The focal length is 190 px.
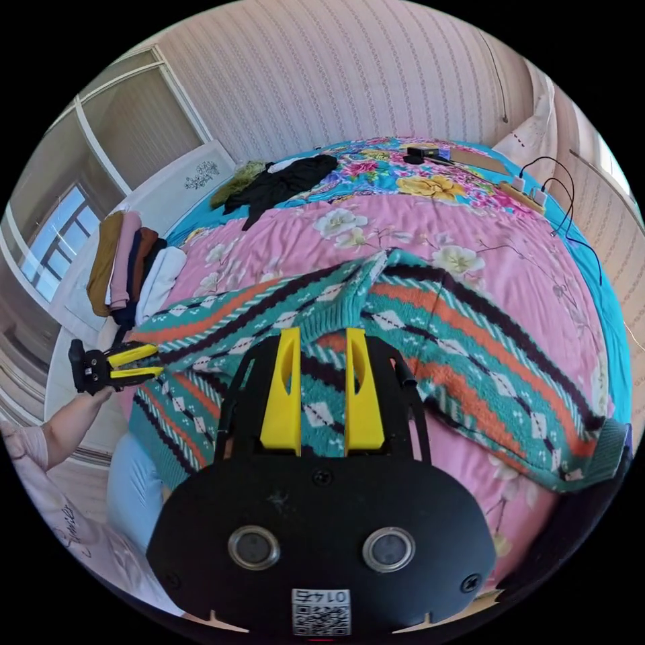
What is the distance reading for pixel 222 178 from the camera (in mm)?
1268

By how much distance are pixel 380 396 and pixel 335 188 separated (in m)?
0.763

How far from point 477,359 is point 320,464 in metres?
0.264

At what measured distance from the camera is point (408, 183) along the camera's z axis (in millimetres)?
486

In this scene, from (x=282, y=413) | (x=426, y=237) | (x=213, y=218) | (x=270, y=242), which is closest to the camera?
(x=282, y=413)

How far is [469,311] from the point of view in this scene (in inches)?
9.52

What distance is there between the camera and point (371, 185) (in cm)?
52.8

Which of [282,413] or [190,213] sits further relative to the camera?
[190,213]

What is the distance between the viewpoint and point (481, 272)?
268 mm

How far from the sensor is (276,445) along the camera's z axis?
5.8cm

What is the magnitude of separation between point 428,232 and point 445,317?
0.746ft

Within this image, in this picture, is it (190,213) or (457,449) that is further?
(190,213)

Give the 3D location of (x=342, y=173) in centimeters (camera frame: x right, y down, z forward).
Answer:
(8.2, -69.2, 65.9)

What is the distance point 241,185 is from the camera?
0.926 m

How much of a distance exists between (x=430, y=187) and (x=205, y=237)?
0.930m

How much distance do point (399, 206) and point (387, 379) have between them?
52.1cm

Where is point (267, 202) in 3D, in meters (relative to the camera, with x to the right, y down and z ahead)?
(-0.234, -0.522, 0.648)

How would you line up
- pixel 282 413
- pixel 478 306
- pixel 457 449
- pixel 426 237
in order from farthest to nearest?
pixel 426 237, pixel 478 306, pixel 457 449, pixel 282 413

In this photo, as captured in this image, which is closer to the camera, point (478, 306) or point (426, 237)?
point (478, 306)

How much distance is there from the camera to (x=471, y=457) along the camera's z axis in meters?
0.160

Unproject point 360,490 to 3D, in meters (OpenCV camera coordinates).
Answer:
(0.010, 0.044, 0.041)

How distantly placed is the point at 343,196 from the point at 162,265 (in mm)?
709

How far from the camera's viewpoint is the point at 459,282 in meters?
0.271
